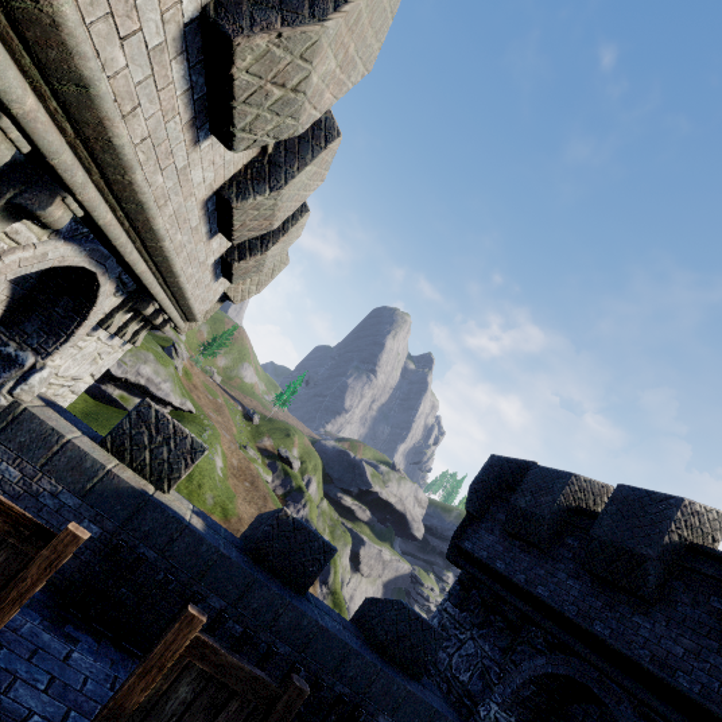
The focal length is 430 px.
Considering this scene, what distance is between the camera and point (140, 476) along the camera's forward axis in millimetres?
7269

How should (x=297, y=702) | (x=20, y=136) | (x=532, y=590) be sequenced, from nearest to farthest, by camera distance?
1. (x=20, y=136)
2. (x=297, y=702)
3. (x=532, y=590)

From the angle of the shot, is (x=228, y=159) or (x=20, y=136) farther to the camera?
(x=228, y=159)

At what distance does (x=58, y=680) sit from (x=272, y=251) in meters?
6.44

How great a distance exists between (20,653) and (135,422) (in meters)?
4.06

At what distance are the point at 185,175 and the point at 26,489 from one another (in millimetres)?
5027

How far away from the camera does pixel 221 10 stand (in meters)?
2.84

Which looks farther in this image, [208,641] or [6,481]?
[6,481]

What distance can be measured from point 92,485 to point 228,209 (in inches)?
175

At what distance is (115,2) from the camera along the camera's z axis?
7.60ft

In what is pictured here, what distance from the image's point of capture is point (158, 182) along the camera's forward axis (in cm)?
407

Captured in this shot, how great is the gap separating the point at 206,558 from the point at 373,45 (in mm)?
7098

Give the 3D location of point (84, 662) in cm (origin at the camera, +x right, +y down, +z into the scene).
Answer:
(-243, 267, 398)

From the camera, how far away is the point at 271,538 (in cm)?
774

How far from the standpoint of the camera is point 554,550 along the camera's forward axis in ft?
29.5

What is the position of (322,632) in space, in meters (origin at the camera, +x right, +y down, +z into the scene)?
(-0.61, 4.54, 7.24)

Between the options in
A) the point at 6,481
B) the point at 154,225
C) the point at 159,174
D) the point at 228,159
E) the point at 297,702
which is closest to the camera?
the point at 297,702

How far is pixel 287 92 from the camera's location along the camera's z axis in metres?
3.58

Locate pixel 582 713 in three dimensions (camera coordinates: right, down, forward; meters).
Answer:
(4.18, 6.62, 7.78)

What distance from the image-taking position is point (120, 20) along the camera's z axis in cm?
243

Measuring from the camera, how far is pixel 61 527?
6.39 metres

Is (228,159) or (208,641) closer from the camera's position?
(208,641)

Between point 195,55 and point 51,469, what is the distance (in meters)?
5.88
